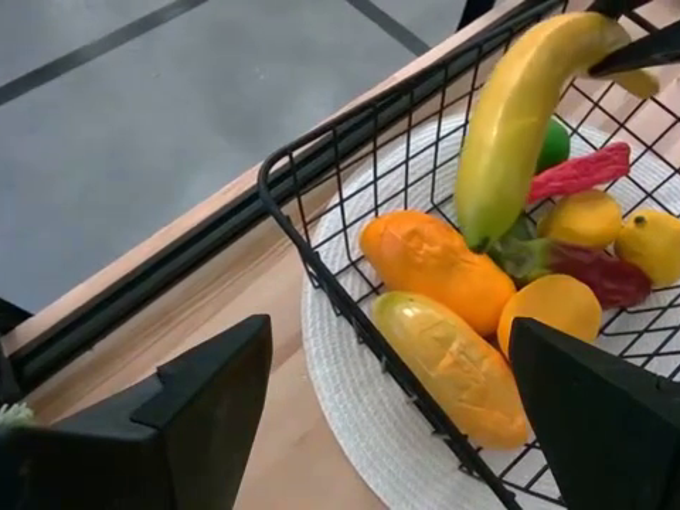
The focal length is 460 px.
<question>Which of pixel (155, 116) or pixel (102, 394) is the shorter distance from the camera? Answer in a sentence.</question>
<answer>Of pixel (155, 116) and pixel (102, 394), the lower depth value goes to pixel (102, 394).</answer>
<question>I'm trying to figure out how much farther back pixel (74, 231) is than pixel (197, 208). Any idea (cm)? Answer in a sentence.</question>
<answer>Pixel (74, 231) sits deeper in the scene than pixel (197, 208), by 96.4 cm.</answer>
<question>Give me the range from the camera to pixel (602, 448). I need it in cm. Answer in a sentence.</question>
<answer>The distance between the lens and pixel (602, 448) is 7.2 cm.</answer>
<question>Camera distance of pixel (140, 279) (cm)? Answer in a sentence.</question>
<answer>From the lens, pixel (140, 279) is about 32.5 cm away.</answer>
<question>what depth is pixel (295, 448) at
I need it in cm. Answer in a sentence.</question>
<answer>From the viewpoint of this photo, pixel (295, 448) is 29.0 cm away.</answer>
<question>How far off is pixel (102, 394) from pixel (140, 279) (cm)? Answer in a sentence.</question>
<answer>The real-world distance between pixel (140, 279) and pixel (102, 394) is approximately 7.8 cm.</answer>
